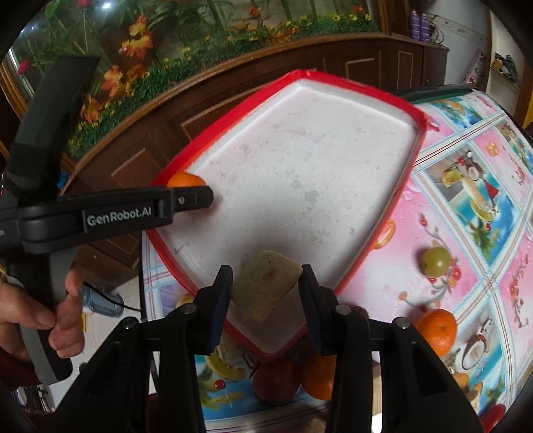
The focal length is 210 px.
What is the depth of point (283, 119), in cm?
23.1
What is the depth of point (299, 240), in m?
0.16
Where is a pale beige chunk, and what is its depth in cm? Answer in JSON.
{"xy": [265, 280], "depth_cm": 10.5}
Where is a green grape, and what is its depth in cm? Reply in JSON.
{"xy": [437, 259], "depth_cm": 10.6}
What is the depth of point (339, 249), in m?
0.15
